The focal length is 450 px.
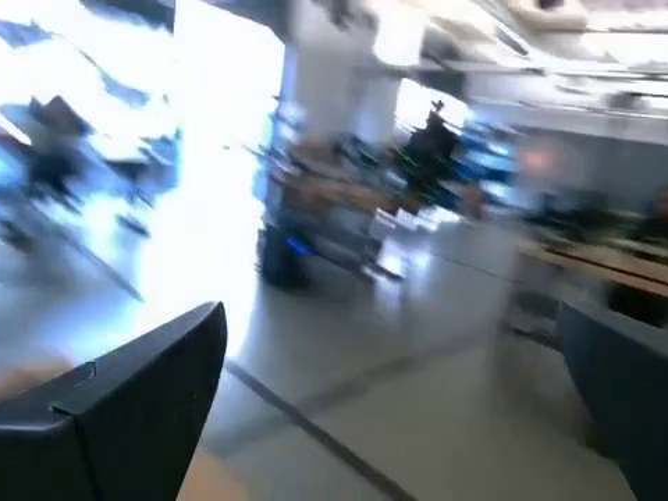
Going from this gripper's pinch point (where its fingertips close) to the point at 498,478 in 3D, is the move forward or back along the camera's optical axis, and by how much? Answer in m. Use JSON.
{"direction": "forward", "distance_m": 1.764}

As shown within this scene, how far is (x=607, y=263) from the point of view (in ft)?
7.747

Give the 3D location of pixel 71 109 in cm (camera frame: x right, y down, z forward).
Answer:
(-217.7, -117.7, 384.7)

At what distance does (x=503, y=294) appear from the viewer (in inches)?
170.45

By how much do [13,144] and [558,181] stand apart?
5.011 meters

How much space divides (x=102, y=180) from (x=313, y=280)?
2092 mm

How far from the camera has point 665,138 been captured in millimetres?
4040

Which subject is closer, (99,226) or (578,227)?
(578,227)

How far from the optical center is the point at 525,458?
2023mm

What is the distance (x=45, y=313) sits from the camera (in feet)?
9.001

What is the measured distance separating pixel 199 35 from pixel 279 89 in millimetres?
881

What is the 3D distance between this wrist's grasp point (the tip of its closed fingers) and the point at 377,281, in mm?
3893

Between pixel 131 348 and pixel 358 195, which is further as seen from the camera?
pixel 358 195

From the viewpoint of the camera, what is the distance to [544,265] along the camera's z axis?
2.888m

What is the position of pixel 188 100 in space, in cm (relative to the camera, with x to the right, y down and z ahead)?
(-137.3, -142.3, 434.7)

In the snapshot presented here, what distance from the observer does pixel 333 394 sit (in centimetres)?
233.2

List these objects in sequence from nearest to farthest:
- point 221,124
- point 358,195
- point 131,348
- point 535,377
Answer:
point 131,348, point 535,377, point 358,195, point 221,124

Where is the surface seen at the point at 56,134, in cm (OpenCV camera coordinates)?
(-228.4, -96.0, 382.1)

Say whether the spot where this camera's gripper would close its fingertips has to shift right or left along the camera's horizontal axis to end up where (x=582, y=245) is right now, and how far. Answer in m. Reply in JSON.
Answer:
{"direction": "right", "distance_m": 1.534}

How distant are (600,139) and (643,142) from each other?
38.2 centimetres

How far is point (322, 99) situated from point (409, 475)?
398.6 centimetres

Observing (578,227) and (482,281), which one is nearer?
(578,227)

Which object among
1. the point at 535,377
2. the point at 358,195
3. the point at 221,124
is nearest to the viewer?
the point at 535,377

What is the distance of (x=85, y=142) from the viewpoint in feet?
12.986

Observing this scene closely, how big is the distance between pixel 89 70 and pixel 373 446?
3771 mm

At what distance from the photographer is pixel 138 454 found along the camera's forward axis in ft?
0.234

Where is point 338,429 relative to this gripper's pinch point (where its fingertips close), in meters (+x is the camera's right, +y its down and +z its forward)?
(0.009, 0.801, 1.953)
